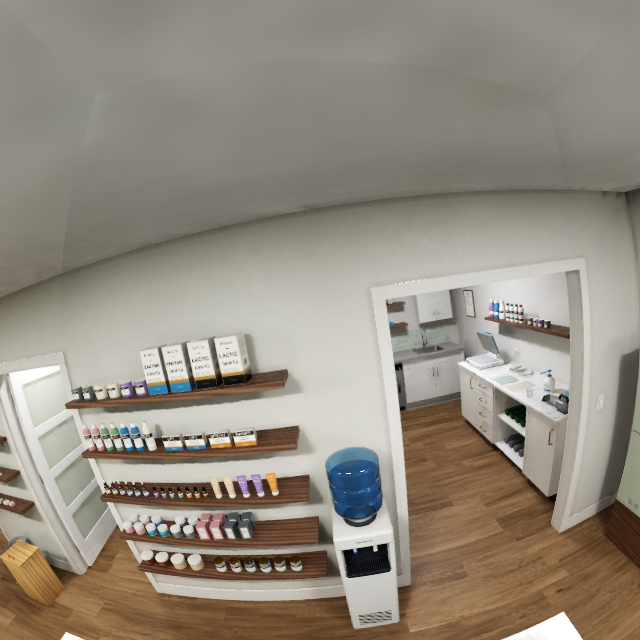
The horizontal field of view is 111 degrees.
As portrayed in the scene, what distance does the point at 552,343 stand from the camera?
9.457 ft

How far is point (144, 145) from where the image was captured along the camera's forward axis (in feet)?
2.008

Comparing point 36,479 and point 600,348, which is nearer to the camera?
point 600,348

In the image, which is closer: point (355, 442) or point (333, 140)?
point (333, 140)

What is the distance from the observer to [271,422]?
1.717 metres

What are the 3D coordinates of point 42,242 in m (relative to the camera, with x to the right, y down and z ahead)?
(-1.129, -0.315, 0.989)

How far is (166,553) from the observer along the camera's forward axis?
172.6 centimetres

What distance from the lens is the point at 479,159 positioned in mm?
1063

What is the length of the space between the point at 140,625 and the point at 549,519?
11.325 feet

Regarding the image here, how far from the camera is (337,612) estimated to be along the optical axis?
169.4cm

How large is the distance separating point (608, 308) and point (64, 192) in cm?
284.5

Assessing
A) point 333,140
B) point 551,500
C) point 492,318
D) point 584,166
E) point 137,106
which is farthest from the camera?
point 492,318

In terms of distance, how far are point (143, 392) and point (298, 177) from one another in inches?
50.79

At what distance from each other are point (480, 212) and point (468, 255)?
0.258m

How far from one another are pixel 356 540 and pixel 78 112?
1.900m

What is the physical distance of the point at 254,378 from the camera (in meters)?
1.586

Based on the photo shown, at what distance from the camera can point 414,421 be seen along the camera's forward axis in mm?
4741

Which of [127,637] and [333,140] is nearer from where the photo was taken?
[333,140]

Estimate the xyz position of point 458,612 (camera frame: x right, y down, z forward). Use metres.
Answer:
(0.926, 1.955, 1.459)

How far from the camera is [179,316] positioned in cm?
166.3

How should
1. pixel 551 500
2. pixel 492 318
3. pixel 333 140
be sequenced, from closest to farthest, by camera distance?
pixel 333 140
pixel 551 500
pixel 492 318

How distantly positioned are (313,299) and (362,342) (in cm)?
33.0

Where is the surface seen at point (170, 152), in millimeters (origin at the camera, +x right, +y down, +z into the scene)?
(-369, -413, 687)
